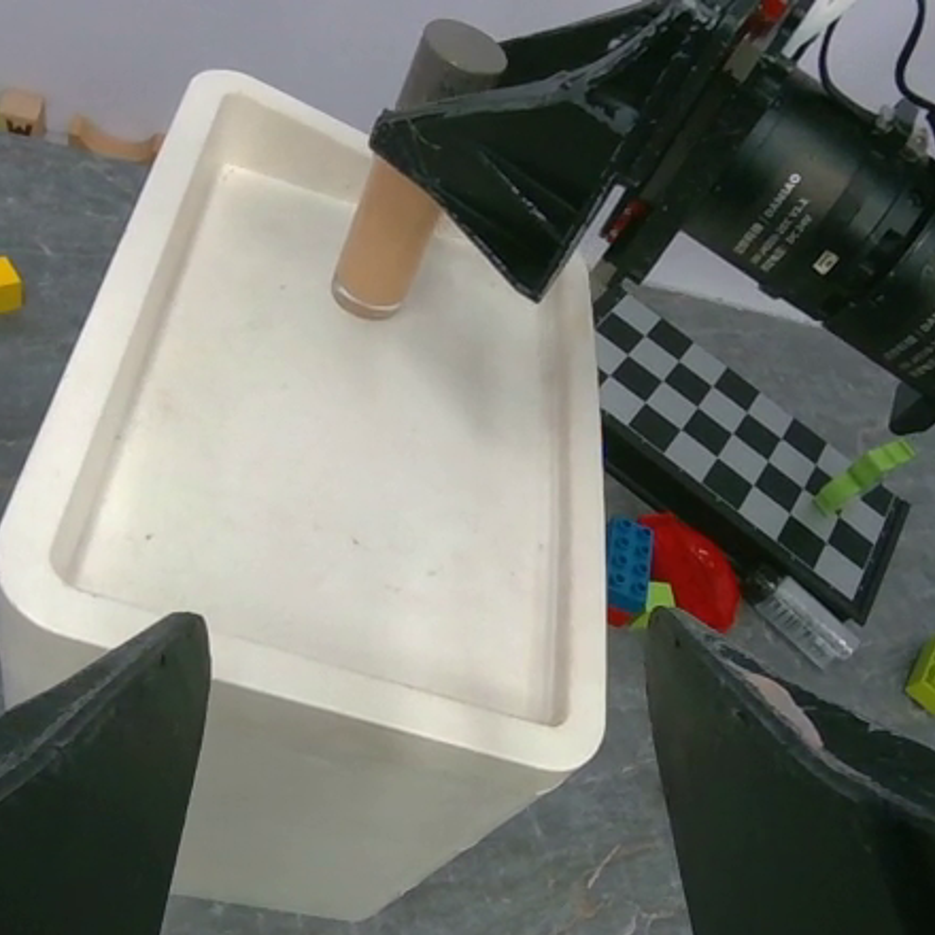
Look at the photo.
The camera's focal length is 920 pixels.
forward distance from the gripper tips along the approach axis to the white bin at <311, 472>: 14.3 centimetres.
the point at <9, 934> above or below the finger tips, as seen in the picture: Below.
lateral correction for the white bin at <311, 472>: Left.
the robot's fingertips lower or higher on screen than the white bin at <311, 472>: Lower.
